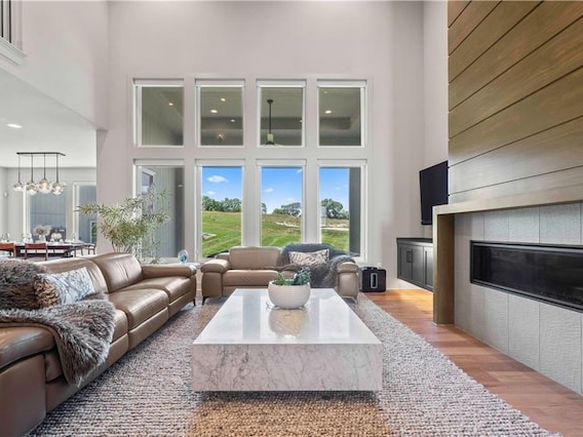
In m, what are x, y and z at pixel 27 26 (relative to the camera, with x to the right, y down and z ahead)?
(-3.01, -2.19, 3.91)

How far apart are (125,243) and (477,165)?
468 centimetres

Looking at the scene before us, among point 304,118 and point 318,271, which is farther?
point 304,118

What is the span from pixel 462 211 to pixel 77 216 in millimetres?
10617

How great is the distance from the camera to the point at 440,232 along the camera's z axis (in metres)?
3.74

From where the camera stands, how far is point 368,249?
20.0 feet

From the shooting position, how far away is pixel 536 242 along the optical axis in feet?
8.46

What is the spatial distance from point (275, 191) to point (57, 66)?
3.58m

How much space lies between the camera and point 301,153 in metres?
6.07

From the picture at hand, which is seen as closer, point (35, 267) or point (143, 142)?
point (35, 267)

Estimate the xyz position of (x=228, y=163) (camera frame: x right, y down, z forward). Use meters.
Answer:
(-1.10, -0.96, 6.05)

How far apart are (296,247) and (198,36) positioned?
3.99m

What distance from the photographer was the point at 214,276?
4.65m

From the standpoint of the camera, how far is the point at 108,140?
5923mm

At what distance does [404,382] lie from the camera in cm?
231

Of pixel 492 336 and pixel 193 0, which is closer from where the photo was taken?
pixel 492 336

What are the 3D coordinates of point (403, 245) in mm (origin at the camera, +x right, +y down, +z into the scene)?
(1802, 437, 5645)

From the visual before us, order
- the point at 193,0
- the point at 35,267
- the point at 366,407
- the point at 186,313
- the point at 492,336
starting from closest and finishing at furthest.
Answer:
the point at 366,407 < the point at 35,267 < the point at 492,336 < the point at 186,313 < the point at 193,0

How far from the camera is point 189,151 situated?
19.7ft

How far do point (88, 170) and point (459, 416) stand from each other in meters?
11.2

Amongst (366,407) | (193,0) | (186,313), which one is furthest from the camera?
(193,0)

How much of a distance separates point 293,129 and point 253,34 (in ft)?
5.72

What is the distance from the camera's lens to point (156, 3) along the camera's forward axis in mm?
5894
